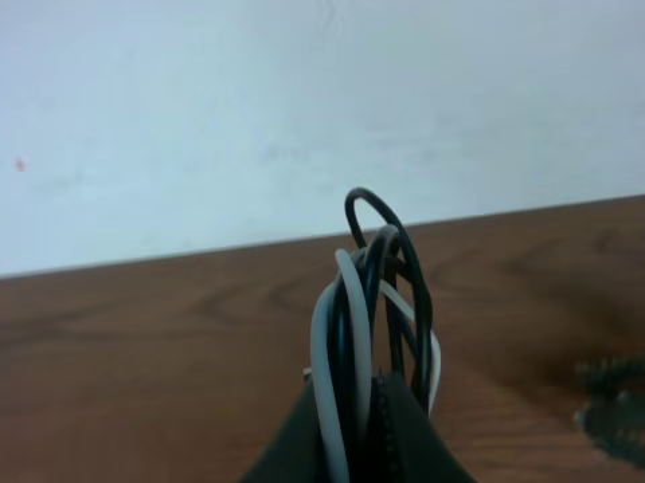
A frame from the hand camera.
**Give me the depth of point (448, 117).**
517mm

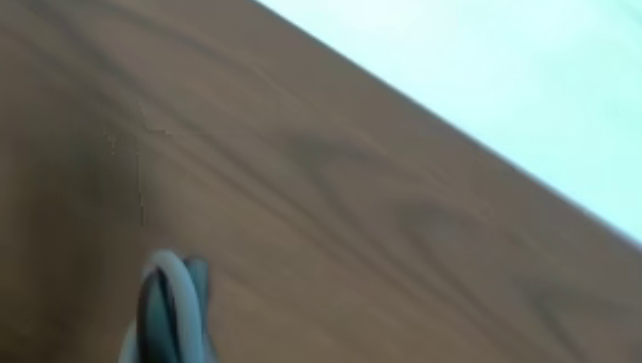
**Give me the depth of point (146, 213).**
399mm

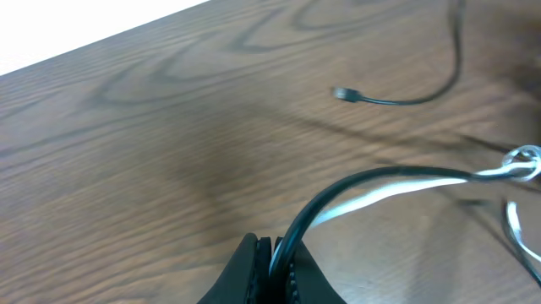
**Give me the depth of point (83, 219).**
297mm

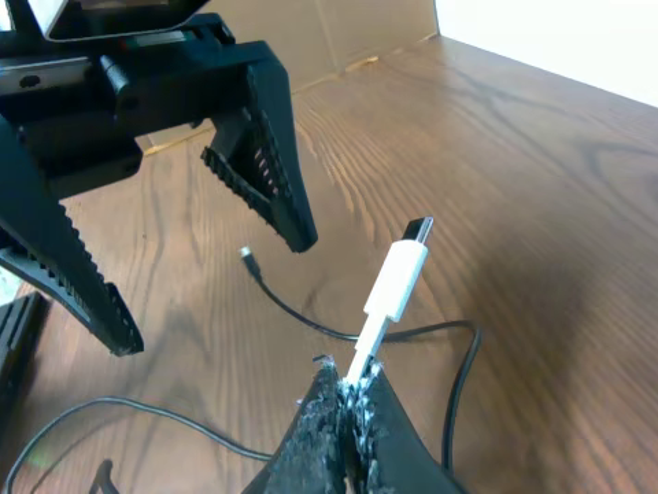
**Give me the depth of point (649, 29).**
448mm

